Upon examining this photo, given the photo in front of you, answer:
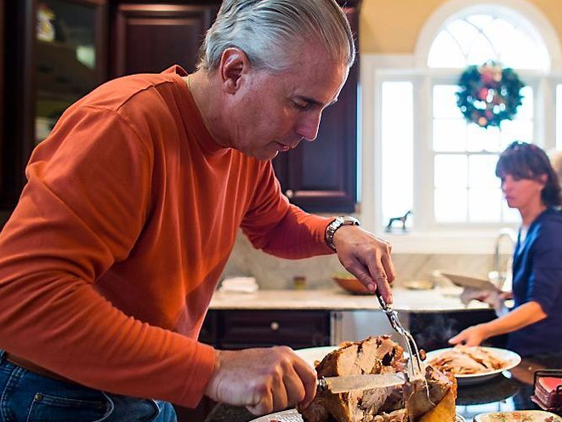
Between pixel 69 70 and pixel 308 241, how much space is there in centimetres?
241

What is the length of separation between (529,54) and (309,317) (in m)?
2.31

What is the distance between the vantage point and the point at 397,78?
4.07 m

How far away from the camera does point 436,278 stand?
384 cm

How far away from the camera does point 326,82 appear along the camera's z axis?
42.9 inches

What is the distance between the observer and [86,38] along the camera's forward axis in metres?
3.52

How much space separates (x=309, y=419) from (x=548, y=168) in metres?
1.82

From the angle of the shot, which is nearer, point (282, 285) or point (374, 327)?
point (374, 327)

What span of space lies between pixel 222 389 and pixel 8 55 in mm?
2970

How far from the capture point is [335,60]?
3.56ft

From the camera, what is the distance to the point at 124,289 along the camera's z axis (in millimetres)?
1074

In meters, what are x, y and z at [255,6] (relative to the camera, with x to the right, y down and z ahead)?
(-0.04, -0.34, 1.07)

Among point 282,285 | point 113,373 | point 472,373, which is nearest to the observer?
point 113,373

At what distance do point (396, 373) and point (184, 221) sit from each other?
48 centimetres

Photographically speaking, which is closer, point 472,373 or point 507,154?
point 472,373

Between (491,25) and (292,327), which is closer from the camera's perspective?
(292,327)

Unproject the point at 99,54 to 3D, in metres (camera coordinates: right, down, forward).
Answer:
(-0.97, -0.84, 3.53)

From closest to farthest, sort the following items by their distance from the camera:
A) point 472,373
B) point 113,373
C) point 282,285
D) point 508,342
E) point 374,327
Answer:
1. point 113,373
2. point 472,373
3. point 508,342
4. point 374,327
5. point 282,285

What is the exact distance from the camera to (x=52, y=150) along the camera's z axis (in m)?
0.95

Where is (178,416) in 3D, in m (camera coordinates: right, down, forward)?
(-0.47, 0.95, 3.00)

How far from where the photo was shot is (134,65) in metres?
3.64

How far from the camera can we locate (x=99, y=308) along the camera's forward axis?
2.81 ft

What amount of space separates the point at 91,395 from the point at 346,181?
2655 mm
